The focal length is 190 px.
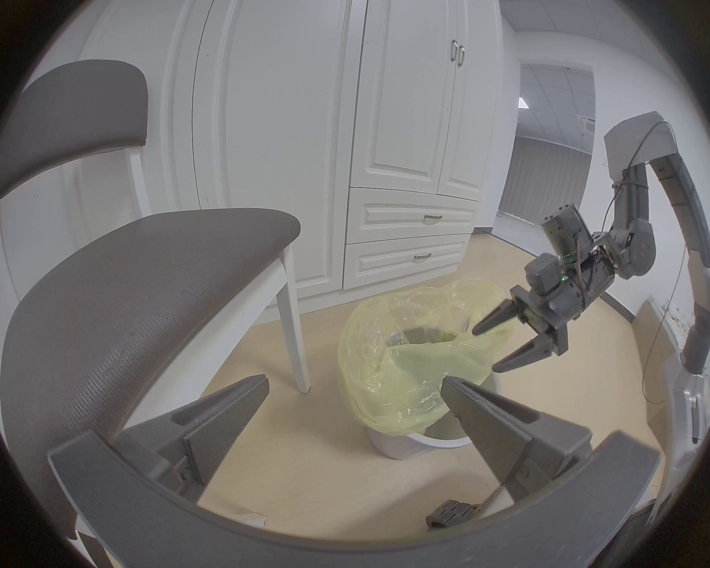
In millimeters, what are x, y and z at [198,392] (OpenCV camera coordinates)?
(-123, 85, 111)

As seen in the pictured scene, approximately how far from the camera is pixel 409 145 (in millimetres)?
533

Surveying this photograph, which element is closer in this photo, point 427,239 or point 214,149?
point 214,149

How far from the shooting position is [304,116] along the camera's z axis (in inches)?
14.27

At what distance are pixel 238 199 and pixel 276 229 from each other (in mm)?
330

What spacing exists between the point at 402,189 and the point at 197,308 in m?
0.67

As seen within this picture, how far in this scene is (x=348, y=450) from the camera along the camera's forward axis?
0.34 meters

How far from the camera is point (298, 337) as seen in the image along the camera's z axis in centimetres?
34.3

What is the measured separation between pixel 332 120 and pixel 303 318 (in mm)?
635

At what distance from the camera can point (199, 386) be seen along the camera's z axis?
11.4 cm

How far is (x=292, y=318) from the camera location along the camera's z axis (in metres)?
0.30

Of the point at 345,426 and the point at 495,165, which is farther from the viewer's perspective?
the point at 495,165

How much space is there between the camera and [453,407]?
0.254 ft

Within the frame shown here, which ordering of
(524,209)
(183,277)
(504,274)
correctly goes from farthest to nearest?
(524,209), (504,274), (183,277)

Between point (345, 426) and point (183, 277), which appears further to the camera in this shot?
point (345, 426)

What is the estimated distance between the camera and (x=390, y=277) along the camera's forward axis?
81.8cm

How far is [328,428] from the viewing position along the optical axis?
0.38 meters

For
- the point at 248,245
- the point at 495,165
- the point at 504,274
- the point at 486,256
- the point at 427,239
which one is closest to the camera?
the point at 248,245

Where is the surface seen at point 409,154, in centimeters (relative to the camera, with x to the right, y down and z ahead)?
(18.1, -43.3, 55.2)

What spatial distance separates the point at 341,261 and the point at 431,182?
462 millimetres

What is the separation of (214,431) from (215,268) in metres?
0.10

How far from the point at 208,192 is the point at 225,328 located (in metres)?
0.40

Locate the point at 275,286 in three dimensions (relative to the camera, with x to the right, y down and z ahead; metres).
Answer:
(-0.101, 0.002, 0.234)
